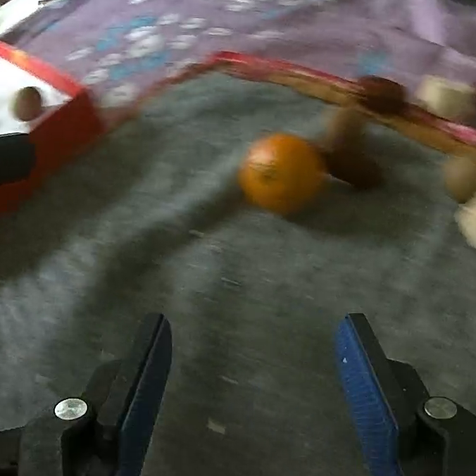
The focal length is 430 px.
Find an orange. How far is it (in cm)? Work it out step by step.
Location: (280, 171)
Opposite edges: (246, 156), (319, 190)
Size in the image = √((319 − 246)² + (190 − 156)²) = 81 px
True size ≈ 3.3 cm
Distance from the camera = focal length × true size / size in the image = 430 × 3.3 / 81 = 17.5 cm
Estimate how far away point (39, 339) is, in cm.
16.3
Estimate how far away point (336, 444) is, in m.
0.127
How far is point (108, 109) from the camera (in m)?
0.273
